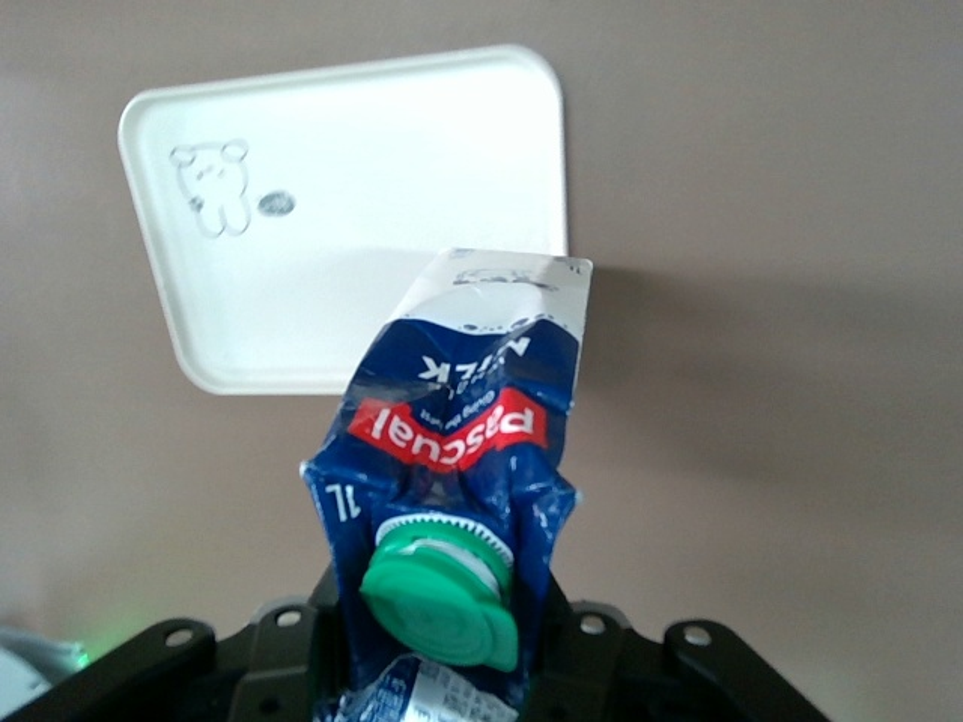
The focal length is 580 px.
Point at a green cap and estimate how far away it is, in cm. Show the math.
Position in the image: (437, 587)
Endpoints: (371, 558), (513, 621)
Apparent size = sqrt((513 - 371)^2 + (621 - 558)^2) = 155 px
True size ≈ 3.2 cm
Depth = focal length * true size / apparent size = 580 * 3.2 / 155 = 12.0 cm
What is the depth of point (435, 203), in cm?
39.1
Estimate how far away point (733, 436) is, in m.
0.409
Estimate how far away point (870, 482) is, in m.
0.402
